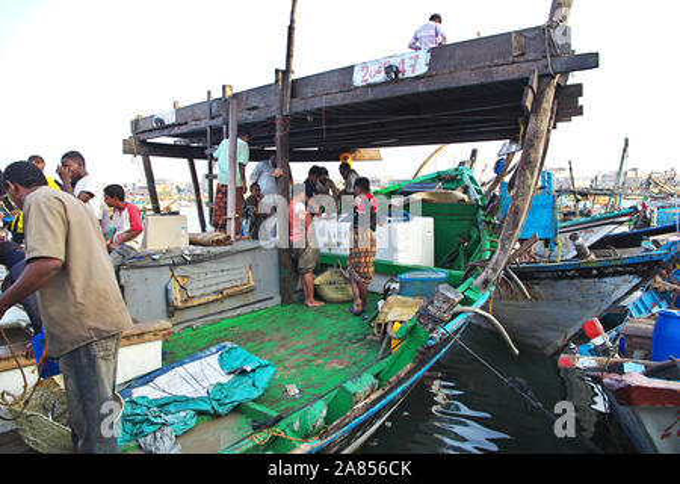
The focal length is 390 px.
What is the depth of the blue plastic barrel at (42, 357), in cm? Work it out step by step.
Edge pixels: (38, 333), (51, 377)
Actual size ≈ 31.0 cm
Size in the image = sqrt((51 - 38)^2 + (377 - 333)^2) = 46 px
Depth = focal length * actual size / size in the image = 390 * 31.0 / 46 = 262.8 cm
